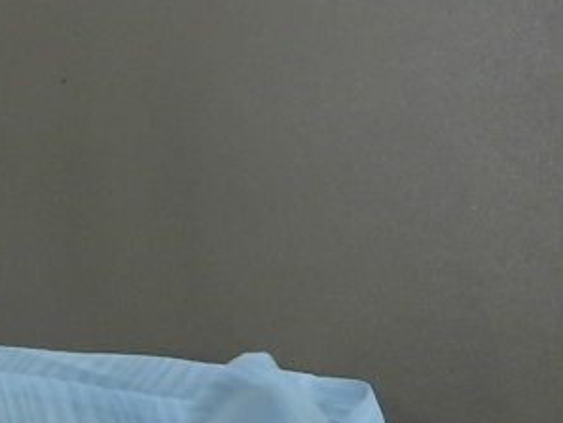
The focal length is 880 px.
> Can you tell how far the point at (8, 230) is from the camera? A rough figure will do. Tell me briefly.
0.30 m.
> Can you tell how far the point at (40, 198) is from the camera? A rough figure will do. Tell me briefly.
0.30 m.
> Can you tell how far the point at (315, 196) is from the camera? A rough figure will do. Tell me briefly.
0.29 m.
> Can you tell how far the point at (364, 319) is from the camera? A rough figure will do. Tell me briefly.
0.27 m.
> Can you tell how far the point at (490, 196) is from the camera? A rough figure will do. Tell me briefly.
0.28 m.
> Can you tell how far the point at (209, 192) is from the camera? A rough figure will do. Tell me briefly.
0.29 m.
